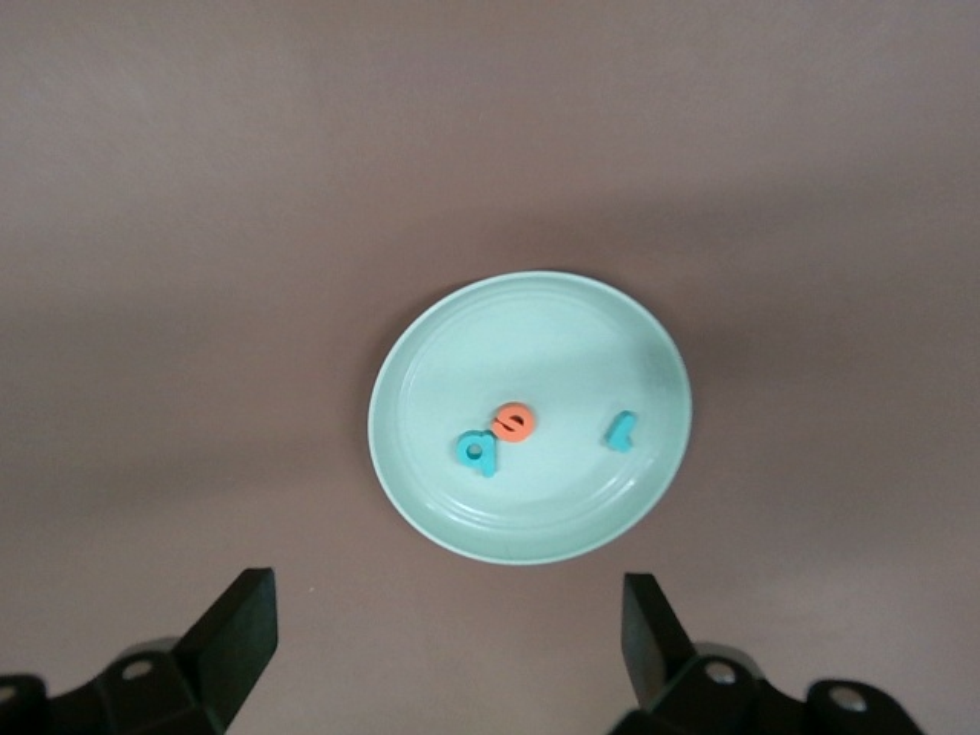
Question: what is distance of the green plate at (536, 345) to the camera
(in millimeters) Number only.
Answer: 365

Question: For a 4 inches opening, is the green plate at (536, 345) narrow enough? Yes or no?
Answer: No

